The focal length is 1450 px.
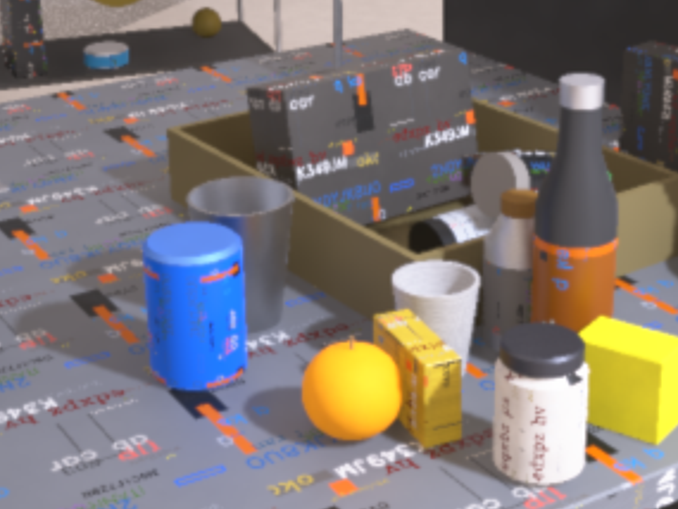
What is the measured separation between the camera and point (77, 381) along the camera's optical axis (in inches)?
43.58

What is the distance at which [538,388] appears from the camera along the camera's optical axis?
0.93 m

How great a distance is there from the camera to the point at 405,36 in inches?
78.56

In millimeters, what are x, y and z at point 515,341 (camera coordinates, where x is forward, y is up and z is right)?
(949, -56, 114)

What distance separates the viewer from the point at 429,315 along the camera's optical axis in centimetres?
106.3

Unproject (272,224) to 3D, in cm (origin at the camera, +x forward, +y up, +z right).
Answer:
(113.5, 2.4, -5.2)

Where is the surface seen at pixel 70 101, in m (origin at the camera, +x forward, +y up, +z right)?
(1.755, 0.187, -0.328)

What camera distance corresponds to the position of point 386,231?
1.36 m

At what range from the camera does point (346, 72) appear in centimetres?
133.6

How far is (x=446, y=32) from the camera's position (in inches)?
81.83

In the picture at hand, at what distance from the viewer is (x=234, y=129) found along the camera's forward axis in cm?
145.8

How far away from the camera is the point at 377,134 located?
133.3 centimetres
